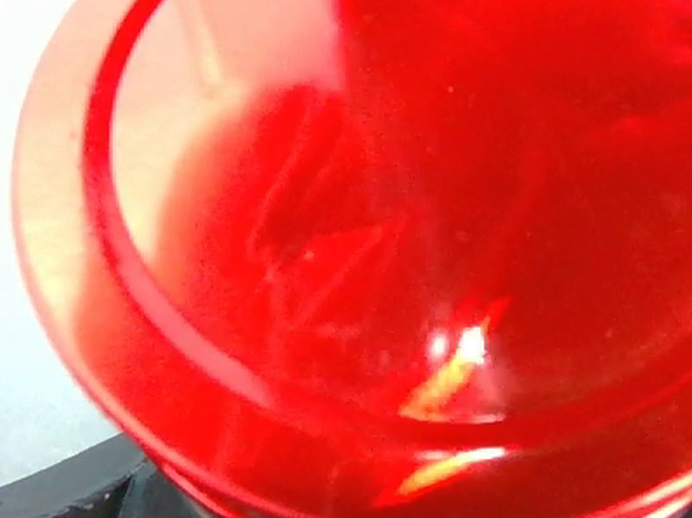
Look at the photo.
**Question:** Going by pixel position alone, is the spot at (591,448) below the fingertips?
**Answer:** yes

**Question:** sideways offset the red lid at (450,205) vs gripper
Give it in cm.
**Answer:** 0.1 centimeters to the right

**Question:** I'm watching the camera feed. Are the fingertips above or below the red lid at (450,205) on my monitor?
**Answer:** below

